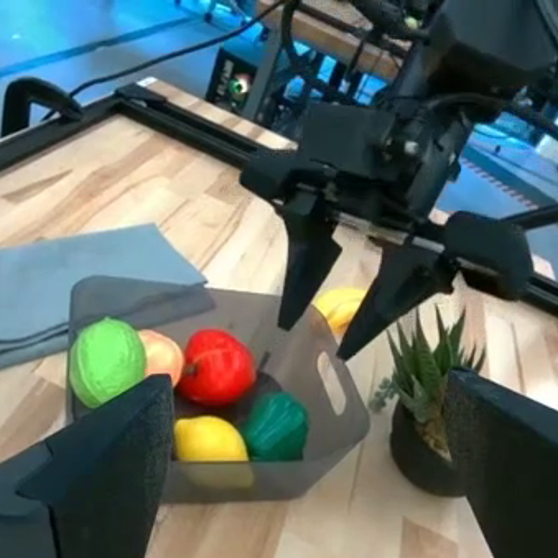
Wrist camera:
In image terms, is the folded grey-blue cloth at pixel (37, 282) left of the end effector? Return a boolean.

true

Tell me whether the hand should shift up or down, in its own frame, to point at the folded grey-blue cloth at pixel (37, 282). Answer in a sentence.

Move down.

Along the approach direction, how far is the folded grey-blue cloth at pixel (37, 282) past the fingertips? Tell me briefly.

Roughly 0.332 m.

